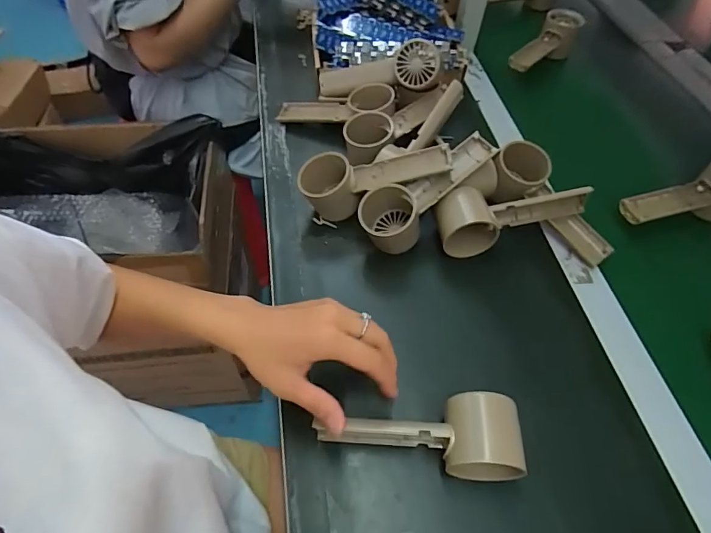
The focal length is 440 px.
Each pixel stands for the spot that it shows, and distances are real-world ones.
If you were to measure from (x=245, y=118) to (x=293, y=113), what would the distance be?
364 mm

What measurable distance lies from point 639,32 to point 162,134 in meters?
0.975

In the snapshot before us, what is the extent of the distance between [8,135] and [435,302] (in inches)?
32.89

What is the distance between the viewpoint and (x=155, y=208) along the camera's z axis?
940 millimetres

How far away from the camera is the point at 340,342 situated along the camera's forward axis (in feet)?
1.040

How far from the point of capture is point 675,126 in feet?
2.497

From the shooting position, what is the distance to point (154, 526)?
0.219 meters

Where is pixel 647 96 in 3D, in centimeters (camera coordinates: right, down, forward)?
(49.4, -28.8, 74.8)

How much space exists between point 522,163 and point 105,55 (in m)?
0.743

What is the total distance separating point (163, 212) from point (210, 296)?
2.191ft

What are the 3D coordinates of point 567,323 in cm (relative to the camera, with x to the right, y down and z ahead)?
(20.8, 5.6, 43.4)

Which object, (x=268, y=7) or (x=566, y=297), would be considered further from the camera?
(x=268, y=7)

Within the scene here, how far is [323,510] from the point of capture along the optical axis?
33.7 centimetres

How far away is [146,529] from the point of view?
0.213 metres

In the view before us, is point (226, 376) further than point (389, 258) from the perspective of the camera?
Yes

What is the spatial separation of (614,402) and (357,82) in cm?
45.5

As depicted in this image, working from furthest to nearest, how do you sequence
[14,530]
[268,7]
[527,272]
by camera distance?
[268,7]
[527,272]
[14,530]

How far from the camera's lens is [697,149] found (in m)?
0.763

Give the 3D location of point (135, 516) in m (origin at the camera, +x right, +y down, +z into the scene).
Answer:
(-0.102, 0.116, 0.205)

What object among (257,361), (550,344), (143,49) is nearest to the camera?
(257,361)

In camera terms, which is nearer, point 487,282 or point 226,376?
point 487,282

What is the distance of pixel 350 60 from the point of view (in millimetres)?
588

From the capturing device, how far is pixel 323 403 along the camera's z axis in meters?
0.314
